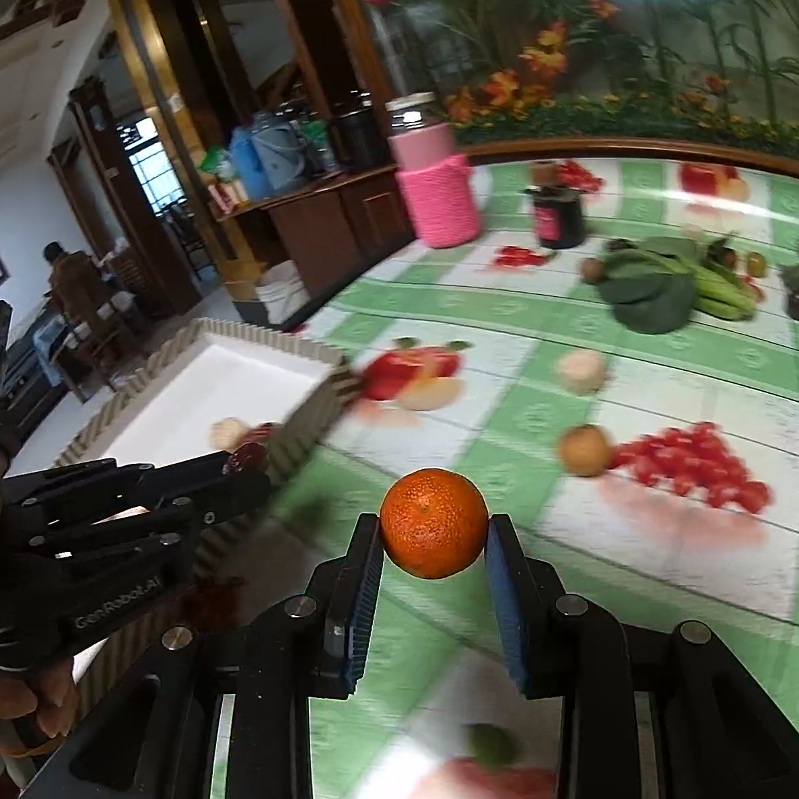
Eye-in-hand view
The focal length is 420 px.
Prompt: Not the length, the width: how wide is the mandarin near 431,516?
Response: Around 1.2 inches, I'd say.

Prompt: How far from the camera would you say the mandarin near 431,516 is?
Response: It's 4.4 inches away.

